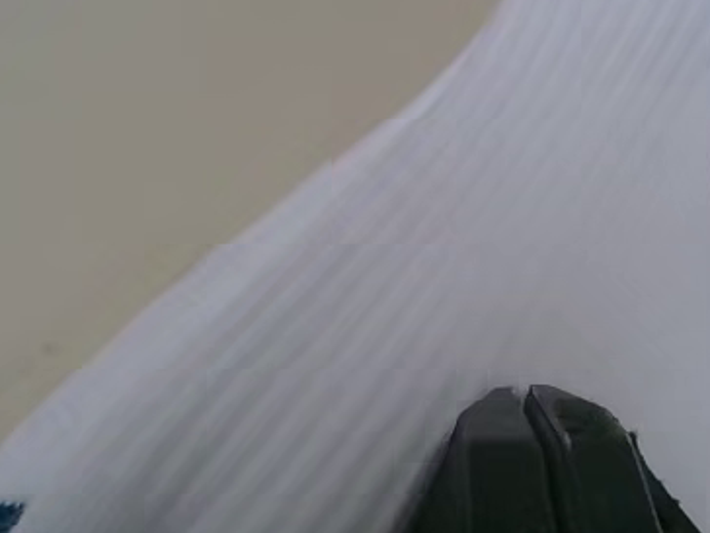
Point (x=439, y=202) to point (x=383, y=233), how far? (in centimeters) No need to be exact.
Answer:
roughly 1 cm
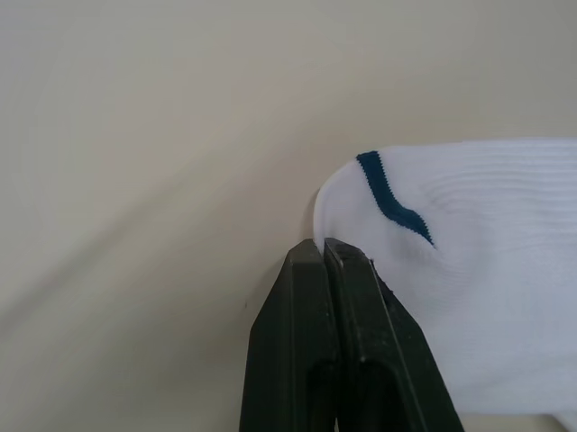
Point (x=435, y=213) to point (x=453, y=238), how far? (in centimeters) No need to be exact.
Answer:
roughly 1 cm
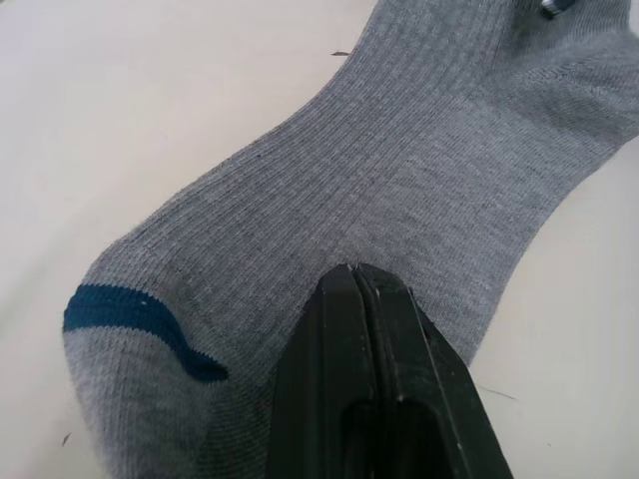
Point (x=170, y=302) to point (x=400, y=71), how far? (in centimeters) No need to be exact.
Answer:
roughly 9 cm
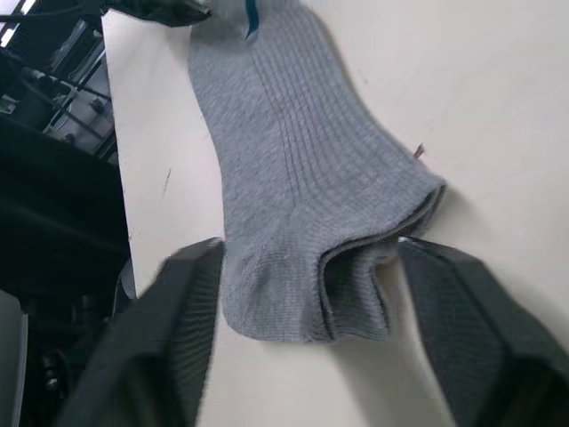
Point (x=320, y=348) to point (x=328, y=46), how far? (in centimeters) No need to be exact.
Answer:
roughly 13 cm
